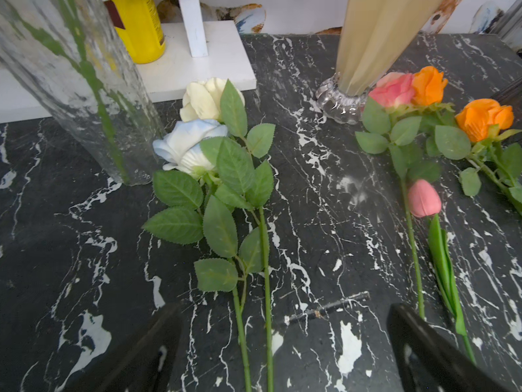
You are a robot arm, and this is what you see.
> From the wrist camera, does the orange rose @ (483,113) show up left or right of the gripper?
right
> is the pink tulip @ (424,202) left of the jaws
no
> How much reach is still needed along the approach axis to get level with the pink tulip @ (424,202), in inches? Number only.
6.8
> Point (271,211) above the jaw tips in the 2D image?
yes
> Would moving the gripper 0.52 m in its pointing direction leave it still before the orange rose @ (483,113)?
no
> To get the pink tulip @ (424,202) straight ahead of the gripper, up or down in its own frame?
down
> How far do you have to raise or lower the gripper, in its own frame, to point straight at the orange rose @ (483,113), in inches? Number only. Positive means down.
-1.4
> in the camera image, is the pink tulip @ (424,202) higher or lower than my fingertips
higher
